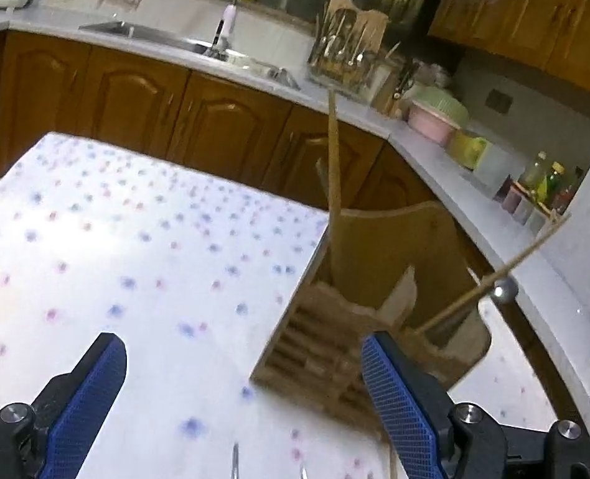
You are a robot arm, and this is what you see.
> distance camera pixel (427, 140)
Roughly 1.55 meters.
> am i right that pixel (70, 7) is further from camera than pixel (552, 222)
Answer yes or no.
Yes.
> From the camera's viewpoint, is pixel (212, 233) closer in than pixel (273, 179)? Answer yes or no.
Yes.
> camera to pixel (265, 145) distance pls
Roughly 1.28 meters.
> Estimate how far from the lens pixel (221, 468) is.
Roughly 0.23 meters.
